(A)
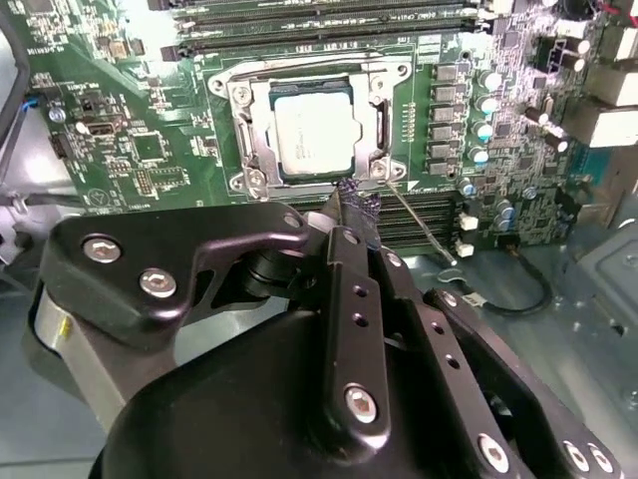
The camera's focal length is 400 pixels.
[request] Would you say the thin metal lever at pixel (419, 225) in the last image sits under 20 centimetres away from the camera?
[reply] No
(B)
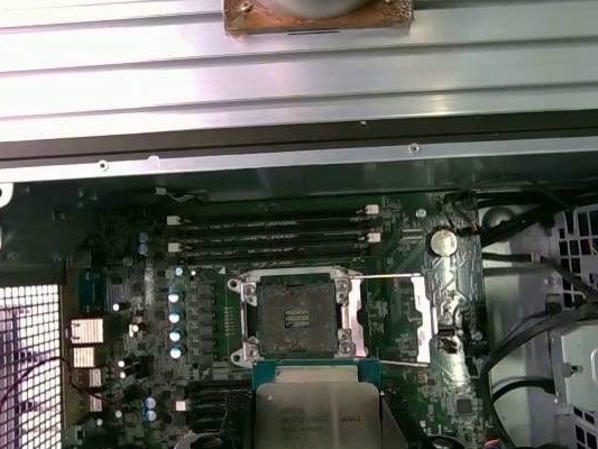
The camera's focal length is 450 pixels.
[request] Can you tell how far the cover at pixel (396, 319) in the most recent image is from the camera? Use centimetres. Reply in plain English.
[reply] The cover at pixel (396, 319) in the most recent image has a depth from the camera of 33.6 centimetres.
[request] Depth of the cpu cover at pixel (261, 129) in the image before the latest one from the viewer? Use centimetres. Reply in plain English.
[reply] The range from the camera to the cpu cover at pixel (261, 129) in the image before the latest one is 20.7 centimetres.
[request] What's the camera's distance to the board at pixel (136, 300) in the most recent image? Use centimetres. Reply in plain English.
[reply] The depth at the board at pixel (136, 300) in the most recent image is 33.7 centimetres.
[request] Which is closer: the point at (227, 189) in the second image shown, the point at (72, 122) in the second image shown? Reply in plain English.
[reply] Out of the point at (227, 189) in the second image shown and the point at (72, 122) in the second image shown, closest to the camera is the point at (227, 189) in the second image shown.
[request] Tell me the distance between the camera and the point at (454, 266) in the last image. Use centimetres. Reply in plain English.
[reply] Along the camera's viewing axis, the point at (454, 266) in the last image is 33.9 centimetres out.
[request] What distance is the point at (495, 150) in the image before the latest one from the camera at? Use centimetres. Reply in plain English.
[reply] Along the camera's viewing axis, the point at (495, 150) in the image before the latest one is 22.5 centimetres out.
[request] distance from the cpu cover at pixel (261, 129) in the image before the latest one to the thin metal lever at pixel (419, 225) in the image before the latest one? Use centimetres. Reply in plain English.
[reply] Measured point to point, the cpu cover at pixel (261, 129) in the image before the latest one and the thin metal lever at pixel (419, 225) in the image before the latest one are 11.3 centimetres apart.
